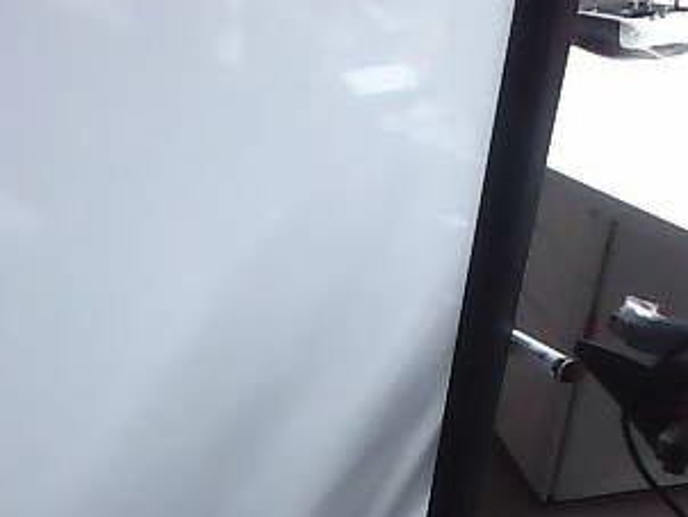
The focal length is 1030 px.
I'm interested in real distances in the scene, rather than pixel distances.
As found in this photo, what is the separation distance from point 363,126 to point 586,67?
112.7 centimetres

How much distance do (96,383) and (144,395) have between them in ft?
0.095

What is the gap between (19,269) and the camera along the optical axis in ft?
1.285

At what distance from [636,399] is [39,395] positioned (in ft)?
1.061

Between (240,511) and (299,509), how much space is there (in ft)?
0.163

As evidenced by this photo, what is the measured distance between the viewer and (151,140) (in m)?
0.414

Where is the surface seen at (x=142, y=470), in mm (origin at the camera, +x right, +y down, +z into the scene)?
(-95, 100, 481)

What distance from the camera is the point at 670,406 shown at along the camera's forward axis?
0.552 m

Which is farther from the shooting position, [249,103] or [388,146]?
[388,146]

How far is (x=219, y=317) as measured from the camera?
47.9 centimetres

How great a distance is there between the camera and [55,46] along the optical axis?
0.369 meters

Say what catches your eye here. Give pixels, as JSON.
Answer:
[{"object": "pen", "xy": [541, 347]}]

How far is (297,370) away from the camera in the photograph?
53.6 cm

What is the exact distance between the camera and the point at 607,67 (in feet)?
5.108

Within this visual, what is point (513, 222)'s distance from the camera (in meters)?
0.603

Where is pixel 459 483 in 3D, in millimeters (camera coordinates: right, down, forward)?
(78, 154, 694)

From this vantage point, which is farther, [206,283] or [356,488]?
[356,488]

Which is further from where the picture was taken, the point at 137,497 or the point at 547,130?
the point at 547,130
